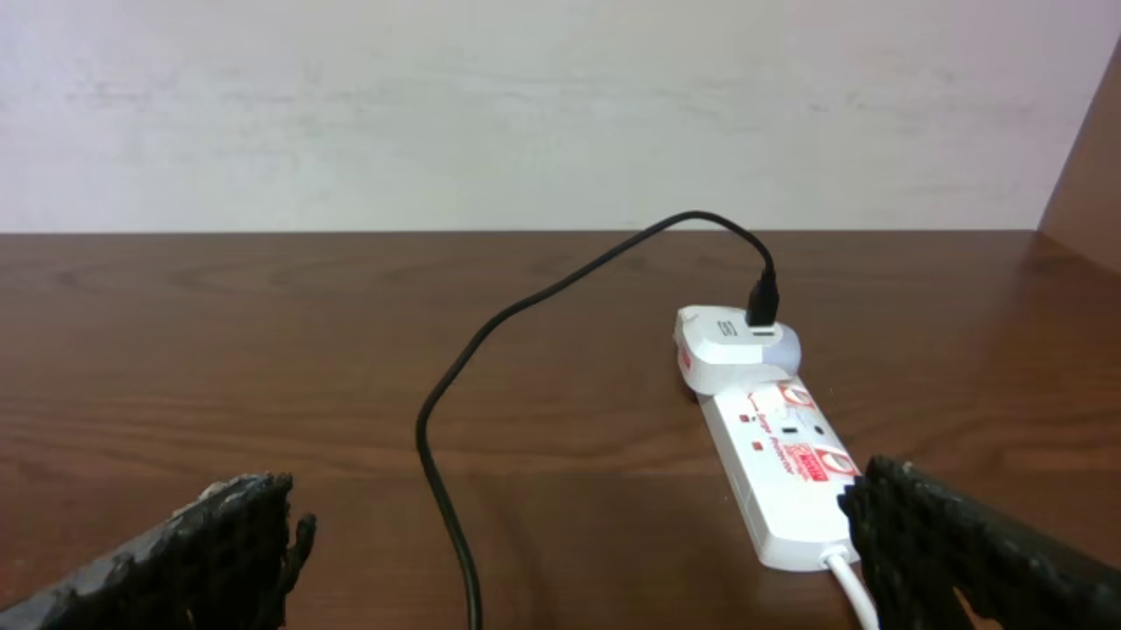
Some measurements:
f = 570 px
The camera is separated from the charger by forty-eight centimetres.
Side to side, the width of the socket is about seven centimetres.
The white adapter seen at (727, 342) lies at a distance from the socket seen at (790, 464) of about eight centimetres.
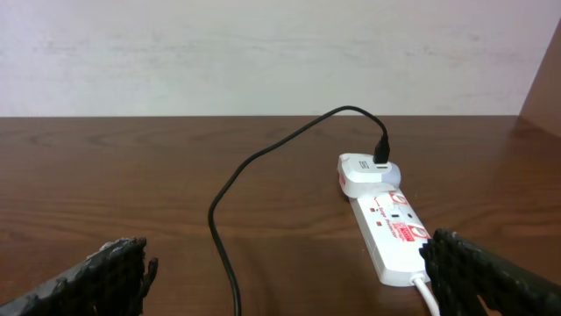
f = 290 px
The camera is separated from the socket by thirty centimetres.
The white adapter seen at (366, 171) lies at a distance from the socket seen at (391, 230) of about seven centimetres.
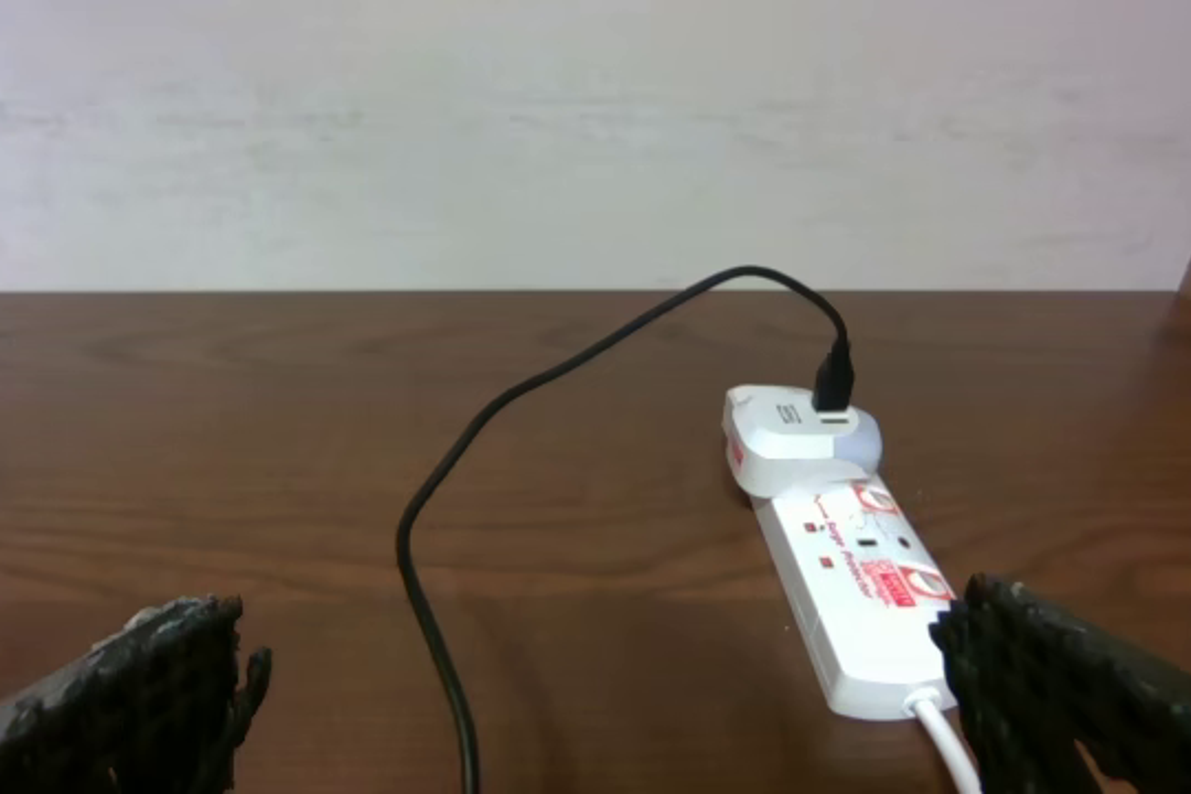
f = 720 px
The camera is separated from the socket by thirty centimetres.
The white adapter seen at (790, 433) lies at a distance from the socket seen at (867, 583) of about eight centimetres.
